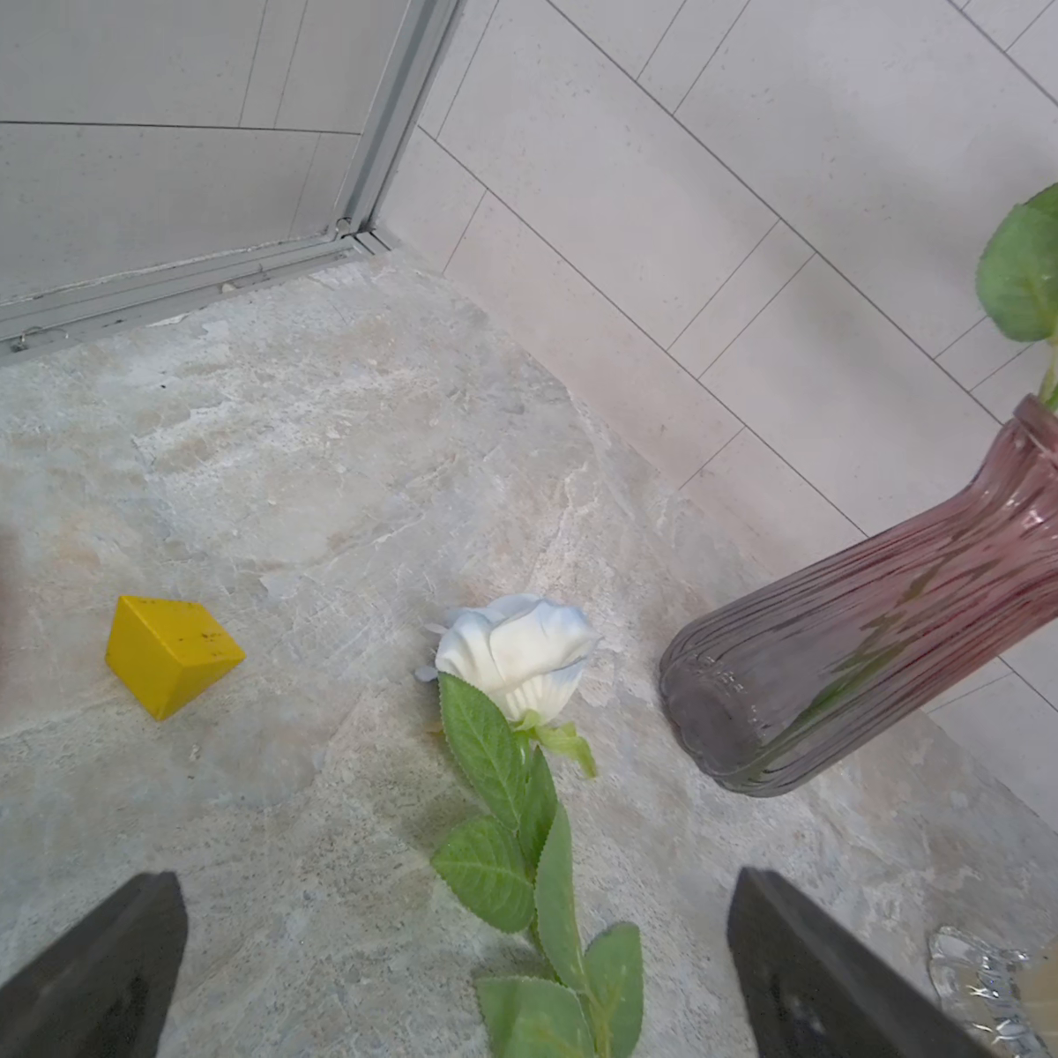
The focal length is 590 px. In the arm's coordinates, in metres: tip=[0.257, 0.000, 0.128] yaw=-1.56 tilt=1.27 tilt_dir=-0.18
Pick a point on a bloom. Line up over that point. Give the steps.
Bloom: at (510, 645)
Going straight down, the gripper lands at: (246, 1001)
Offset right in the picture ~ 0.066 m
Offset up in the picture ~ 0.108 m
Picture right, in the arm's axes = (cos(yaw), sin(yaw)) = (cos(-1.56), sin(-1.56)) = (0.011, -1.000)
Picture up, in the arm's axes = (-sin(yaw), cos(yaw)) = (1.000, 0.011)
Move = offset right * picture right + offset up * picture up = 0.066 * (0.011, -1.000) + 0.108 * (1.000, 0.011) = (0.109, -0.065) m
New position = tip + move = (0.257, 0.000) + (0.109, -0.065) = (0.366, -0.065) m
Distance to move = sqrt(0.109**2 + (-0.065)**2) = 0.127 m
Already lined up (within 0.02 m)? 0.127 >= 0.02, so no
